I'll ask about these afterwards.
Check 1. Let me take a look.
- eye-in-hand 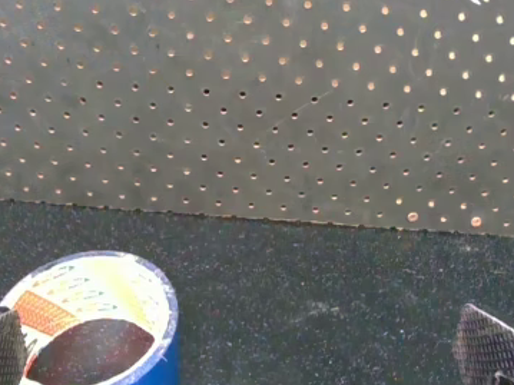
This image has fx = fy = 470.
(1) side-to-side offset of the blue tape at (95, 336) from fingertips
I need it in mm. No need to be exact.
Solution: Left: 88 millimeters
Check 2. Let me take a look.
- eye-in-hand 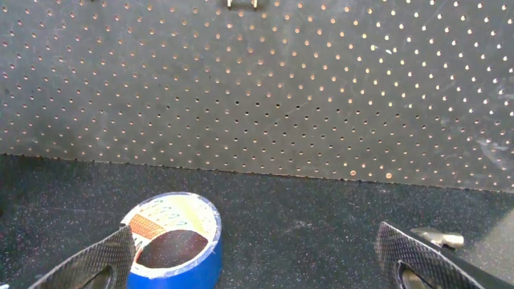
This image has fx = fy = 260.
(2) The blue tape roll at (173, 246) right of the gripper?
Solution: Nope
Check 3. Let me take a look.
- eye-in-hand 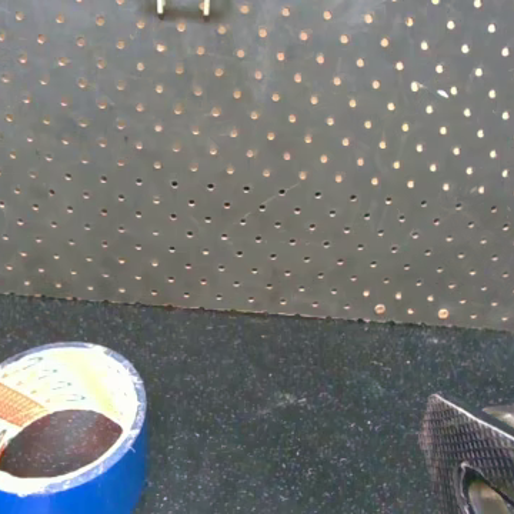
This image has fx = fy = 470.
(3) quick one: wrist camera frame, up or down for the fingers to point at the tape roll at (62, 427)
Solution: Down
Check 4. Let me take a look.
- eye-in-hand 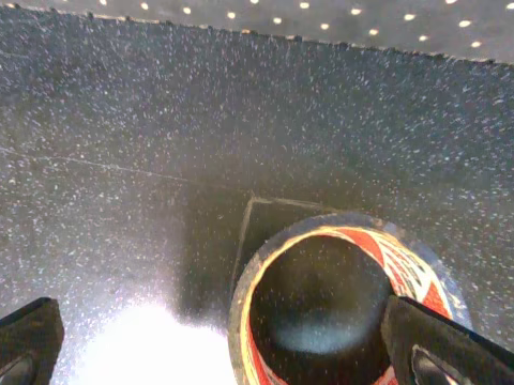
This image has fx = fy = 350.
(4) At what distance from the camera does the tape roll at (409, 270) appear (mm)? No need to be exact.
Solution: Around 142 millimeters
